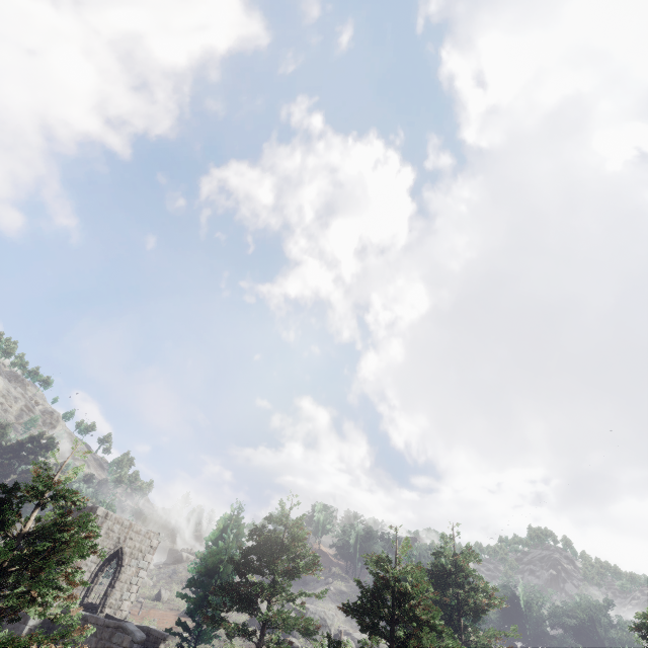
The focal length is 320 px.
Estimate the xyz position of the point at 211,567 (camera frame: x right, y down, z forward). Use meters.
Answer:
(-8.23, 17.74, 23.61)

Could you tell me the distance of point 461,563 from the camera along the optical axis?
19.1 m

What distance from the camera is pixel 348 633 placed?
46.1 m

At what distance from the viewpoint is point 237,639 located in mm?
33875

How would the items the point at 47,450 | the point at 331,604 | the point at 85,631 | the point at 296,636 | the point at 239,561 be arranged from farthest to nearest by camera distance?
the point at 331,604 > the point at 47,450 > the point at 296,636 > the point at 239,561 > the point at 85,631

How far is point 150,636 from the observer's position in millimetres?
17688

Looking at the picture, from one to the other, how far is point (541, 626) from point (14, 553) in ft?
222

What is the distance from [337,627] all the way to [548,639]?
99.8 feet

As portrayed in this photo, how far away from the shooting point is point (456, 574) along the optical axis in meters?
18.7

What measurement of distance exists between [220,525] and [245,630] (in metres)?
21.5

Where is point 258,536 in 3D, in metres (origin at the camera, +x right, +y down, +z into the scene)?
(-3.88, 12.60, 19.25)

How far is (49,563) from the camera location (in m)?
8.60

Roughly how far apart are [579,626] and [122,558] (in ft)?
218

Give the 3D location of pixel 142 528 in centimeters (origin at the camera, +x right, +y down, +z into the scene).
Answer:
(-1241, 1393, 2212)

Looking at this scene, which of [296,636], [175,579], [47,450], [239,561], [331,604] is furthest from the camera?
[175,579]

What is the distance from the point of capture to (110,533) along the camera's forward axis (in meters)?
20.2

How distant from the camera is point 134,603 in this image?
4497 centimetres

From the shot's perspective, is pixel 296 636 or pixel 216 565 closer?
pixel 216 565

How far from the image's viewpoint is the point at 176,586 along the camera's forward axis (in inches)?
2304

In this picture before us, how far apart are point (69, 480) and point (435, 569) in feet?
67.1

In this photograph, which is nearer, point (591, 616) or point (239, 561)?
point (239, 561)

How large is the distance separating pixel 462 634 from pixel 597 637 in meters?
53.1

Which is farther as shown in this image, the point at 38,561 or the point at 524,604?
the point at 524,604
